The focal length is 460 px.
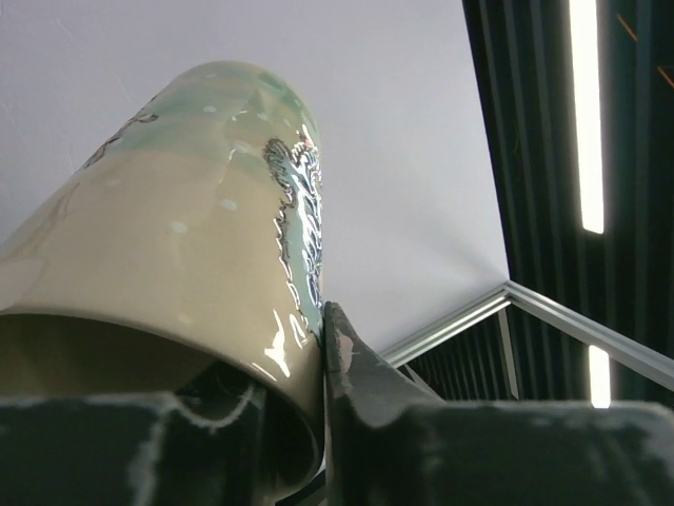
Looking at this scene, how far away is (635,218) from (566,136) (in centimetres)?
49.2

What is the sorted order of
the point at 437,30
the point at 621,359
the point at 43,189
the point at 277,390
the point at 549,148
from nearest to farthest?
the point at 277,390 → the point at 43,189 → the point at 437,30 → the point at 621,359 → the point at 549,148

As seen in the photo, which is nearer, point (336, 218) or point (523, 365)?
point (336, 218)

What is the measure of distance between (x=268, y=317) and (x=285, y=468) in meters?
0.05

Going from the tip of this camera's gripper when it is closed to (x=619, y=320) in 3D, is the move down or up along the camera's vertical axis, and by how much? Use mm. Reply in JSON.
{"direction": "down", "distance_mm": 339}

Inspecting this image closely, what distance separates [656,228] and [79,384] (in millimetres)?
2402

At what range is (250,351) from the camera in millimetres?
88

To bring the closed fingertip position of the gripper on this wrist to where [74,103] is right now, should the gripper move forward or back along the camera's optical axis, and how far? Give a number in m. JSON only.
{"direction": "forward", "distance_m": 0.423}

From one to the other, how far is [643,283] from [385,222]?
1.93 m

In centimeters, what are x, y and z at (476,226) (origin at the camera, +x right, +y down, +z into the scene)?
(27.9, -5.4, 94.0)

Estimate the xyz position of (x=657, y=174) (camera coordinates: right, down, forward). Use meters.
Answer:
(1.297, -0.318, 1.926)

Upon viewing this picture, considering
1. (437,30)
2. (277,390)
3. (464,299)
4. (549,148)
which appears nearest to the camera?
(277,390)

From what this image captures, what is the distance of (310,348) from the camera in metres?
0.11

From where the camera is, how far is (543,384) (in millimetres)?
3589

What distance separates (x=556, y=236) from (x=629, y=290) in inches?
17.93

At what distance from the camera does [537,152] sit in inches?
96.48

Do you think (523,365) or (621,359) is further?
(523,365)

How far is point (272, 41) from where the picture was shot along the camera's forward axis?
25.93 inches

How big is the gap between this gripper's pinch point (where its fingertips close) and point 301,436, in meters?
0.04

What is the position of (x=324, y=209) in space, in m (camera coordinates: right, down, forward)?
(-0.022, -0.075, 0.784)

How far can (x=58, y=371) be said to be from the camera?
0.13 metres

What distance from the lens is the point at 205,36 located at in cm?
61.7

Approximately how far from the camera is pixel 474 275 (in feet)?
3.23

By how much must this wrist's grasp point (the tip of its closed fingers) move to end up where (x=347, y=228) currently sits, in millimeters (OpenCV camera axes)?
(28, -63, 665)

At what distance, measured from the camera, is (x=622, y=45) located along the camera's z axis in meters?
1.81

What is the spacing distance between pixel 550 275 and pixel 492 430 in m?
3.07

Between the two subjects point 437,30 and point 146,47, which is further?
point 437,30
